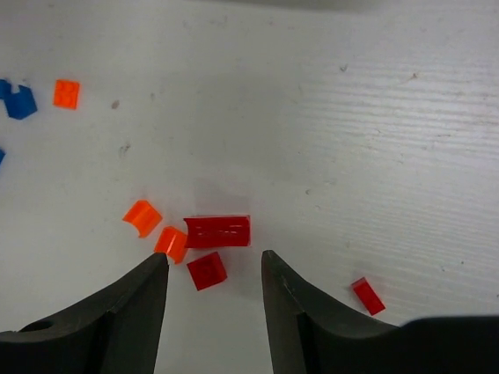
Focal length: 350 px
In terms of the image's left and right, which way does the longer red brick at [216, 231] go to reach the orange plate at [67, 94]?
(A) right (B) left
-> (B)
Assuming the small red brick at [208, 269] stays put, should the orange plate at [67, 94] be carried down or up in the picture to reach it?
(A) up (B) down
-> (B)
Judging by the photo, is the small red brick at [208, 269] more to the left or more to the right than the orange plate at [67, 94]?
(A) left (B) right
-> (B)
